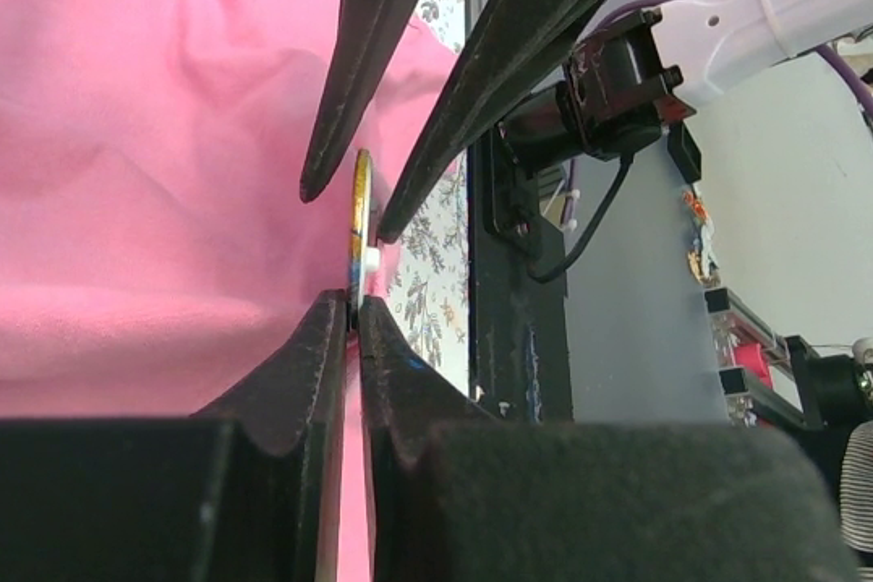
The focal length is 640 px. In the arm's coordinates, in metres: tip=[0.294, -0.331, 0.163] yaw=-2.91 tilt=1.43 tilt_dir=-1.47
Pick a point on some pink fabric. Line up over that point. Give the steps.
Pink fabric: at (96, 13)
Where the gripper would land: (110, 400)
Error right in the picture ≈ -0.040 m
Error up in the picture ≈ 0.169 m
Picture right, in the arm's axes = (cos(yaw), sin(yaw)) = (cos(-2.91), sin(-2.91)) = (-0.973, -0.230)
Picture up, in the arm's axes = (-sin(yaw), cos(yaw)) = (0.230, -0.973)
Move = error right · picture right + error up · picture up = -0.040 · (-0.973, -0.230) + 0.169 · (0.230, -0.973) = (0.078, -0.155) m
Target = tip + move = (0.294, -0.331) + (0.078, -0.155) = (0.372, -0.486) m
Distance to move = √(0.078² + (-0.155)²) = 0.174 m
Lined up to begin with (within 0.02 m)? 0.174 ≥ 0.02, so no
